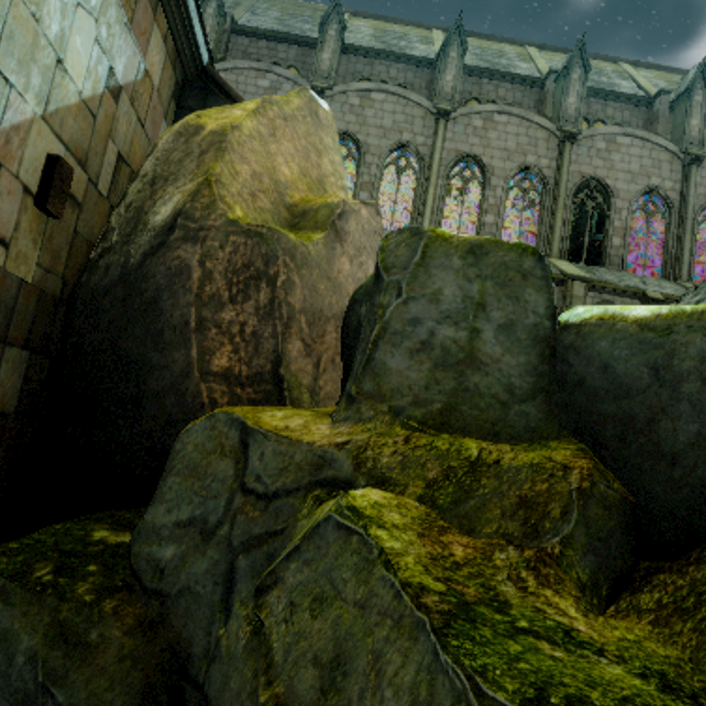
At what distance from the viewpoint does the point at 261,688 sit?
6.18ft

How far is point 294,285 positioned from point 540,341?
89.2 inches

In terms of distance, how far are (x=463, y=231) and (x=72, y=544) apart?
140 ft

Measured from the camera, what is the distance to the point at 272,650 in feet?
6.42

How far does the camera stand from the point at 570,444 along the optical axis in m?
2.72

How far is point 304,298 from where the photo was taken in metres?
4.79

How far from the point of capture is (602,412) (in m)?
2.69

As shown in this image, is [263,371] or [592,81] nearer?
[263,371]

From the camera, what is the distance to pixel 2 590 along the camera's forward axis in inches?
123

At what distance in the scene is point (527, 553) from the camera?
7.03 ft

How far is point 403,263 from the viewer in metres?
3.20

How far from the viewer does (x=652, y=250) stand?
42801 mm

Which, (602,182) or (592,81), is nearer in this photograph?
(602,182)

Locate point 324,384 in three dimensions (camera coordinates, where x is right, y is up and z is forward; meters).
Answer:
(-0.24, -0.26, 5.02)

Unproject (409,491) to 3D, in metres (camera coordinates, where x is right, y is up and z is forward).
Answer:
(0.22, -0.55, 2.43)

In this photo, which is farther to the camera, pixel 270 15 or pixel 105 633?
pixel 270 15

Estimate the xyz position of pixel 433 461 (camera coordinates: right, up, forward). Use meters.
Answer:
(0.33, -0.45, 2.54)

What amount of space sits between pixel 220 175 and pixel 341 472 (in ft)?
11.1

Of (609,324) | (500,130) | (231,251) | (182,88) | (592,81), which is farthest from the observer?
(592,81)

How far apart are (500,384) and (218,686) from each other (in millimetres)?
1770

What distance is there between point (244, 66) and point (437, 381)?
96.8ft

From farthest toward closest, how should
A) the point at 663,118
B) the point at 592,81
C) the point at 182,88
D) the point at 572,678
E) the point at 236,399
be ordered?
the point at 592,81
the point at 663,118
the point at 182,88
the point at 236,399
the point at 572,678

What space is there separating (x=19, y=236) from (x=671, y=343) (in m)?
5.07
